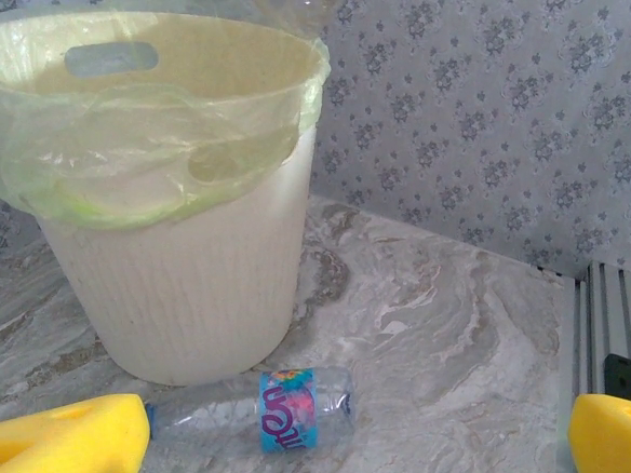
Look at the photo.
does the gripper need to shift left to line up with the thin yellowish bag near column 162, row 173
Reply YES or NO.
YES
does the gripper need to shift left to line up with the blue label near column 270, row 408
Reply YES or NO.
YES
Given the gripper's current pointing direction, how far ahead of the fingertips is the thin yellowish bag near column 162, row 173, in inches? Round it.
Approx. 7 in
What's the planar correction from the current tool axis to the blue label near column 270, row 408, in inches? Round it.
Left: 3 in, down: 8 in
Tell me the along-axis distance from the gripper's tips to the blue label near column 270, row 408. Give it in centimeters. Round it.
Approx. 20 cm
